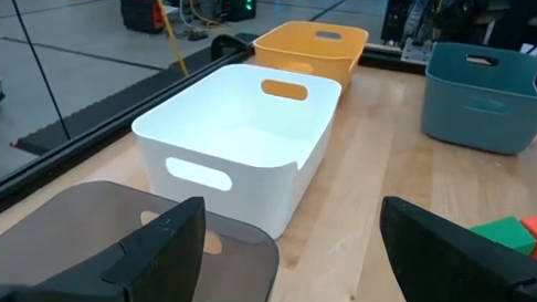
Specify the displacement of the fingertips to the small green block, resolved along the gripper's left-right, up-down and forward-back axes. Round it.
It needs 18 cm to the right, 10 cm down and 15 cm forward.
